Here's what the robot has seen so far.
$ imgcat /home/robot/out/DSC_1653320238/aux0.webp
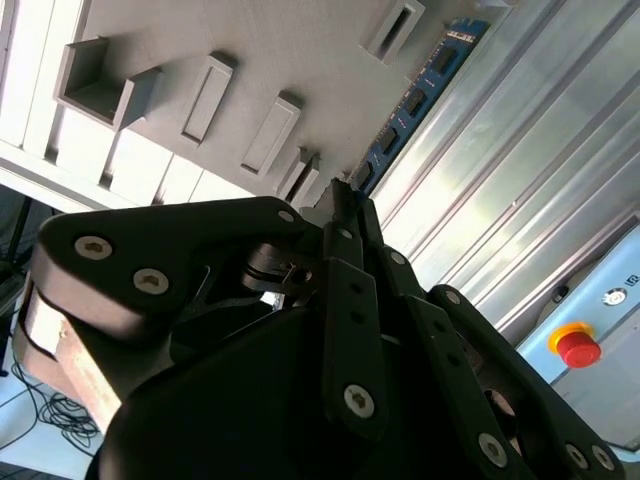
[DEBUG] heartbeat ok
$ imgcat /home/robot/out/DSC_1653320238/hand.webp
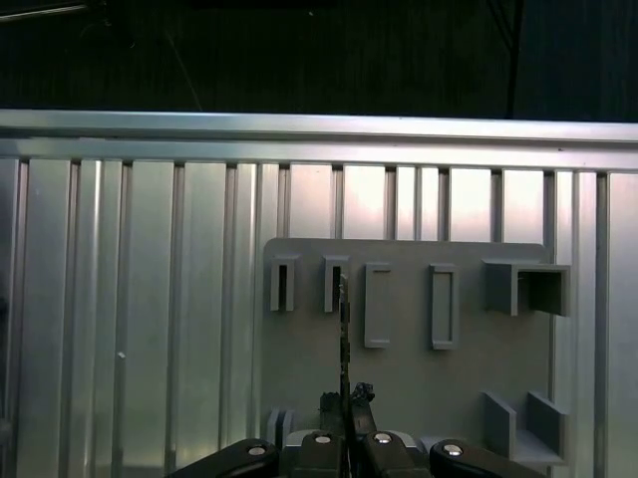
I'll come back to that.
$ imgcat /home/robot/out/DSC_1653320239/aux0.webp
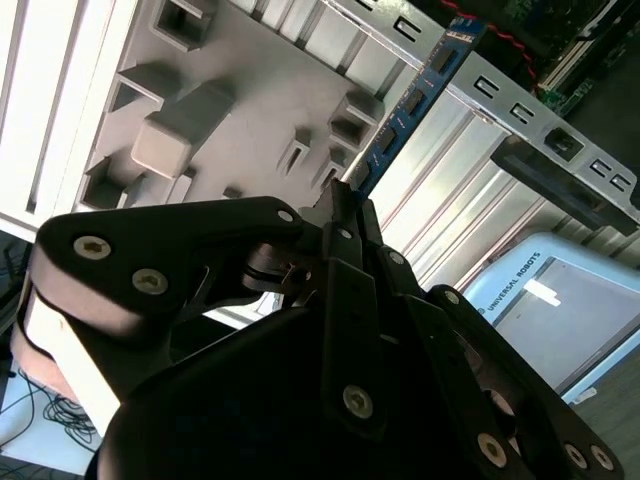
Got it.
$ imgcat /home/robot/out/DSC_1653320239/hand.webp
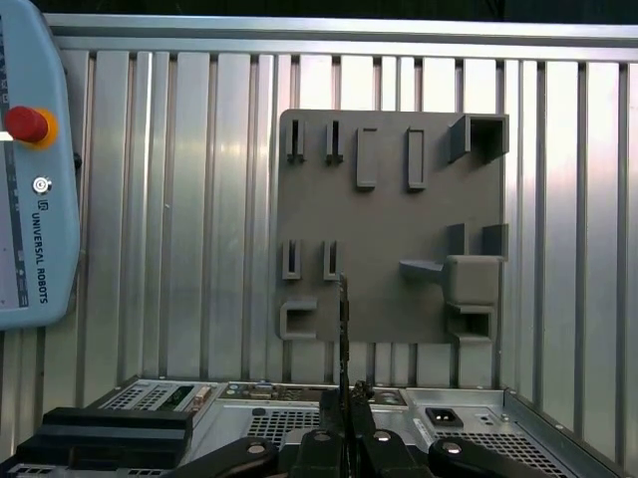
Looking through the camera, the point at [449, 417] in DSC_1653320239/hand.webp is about 0.33 m away.
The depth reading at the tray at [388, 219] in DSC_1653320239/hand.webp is 0.37 m.
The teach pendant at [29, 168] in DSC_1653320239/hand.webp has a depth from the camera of 0.34 m.
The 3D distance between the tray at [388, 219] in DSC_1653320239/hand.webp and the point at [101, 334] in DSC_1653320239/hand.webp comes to 0.29 m.
